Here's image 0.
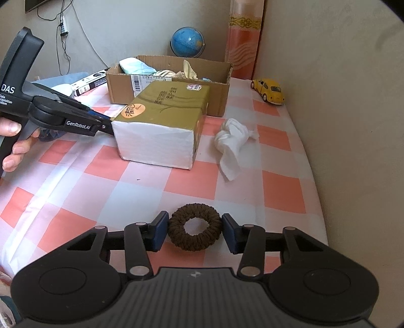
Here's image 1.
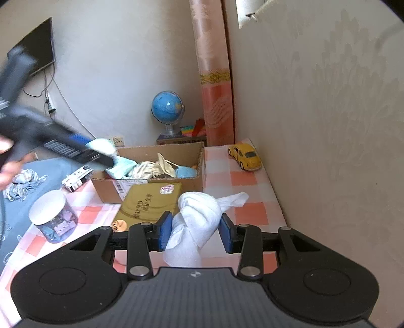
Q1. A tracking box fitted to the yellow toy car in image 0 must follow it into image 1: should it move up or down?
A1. down

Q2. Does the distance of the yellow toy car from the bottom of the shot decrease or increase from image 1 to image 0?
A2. increase

